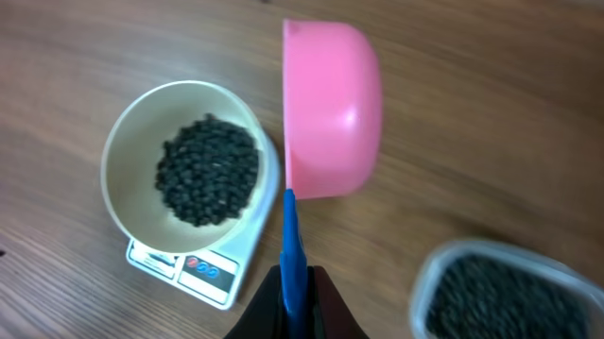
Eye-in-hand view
Give me the depth of the surface at (159,171).
(A) 19.3 cm (B) 35.0 cm (C) 63.4 cm
B
Distance of the surface at (306,243) from the lens?
(A) 77.2 cm (B) 36.4 cm
B
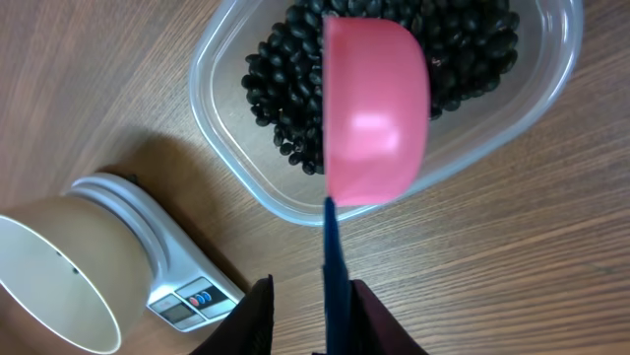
Give me the depth of the surface at (167,147).
(A) 49.9 cm (B) 29.5 cm
B
Distance of the surface at (81,340) from the lens?
(A) 4.6 cm (B) 33.1 cm (C) 17.2 cm (D) 8.9 cm
B
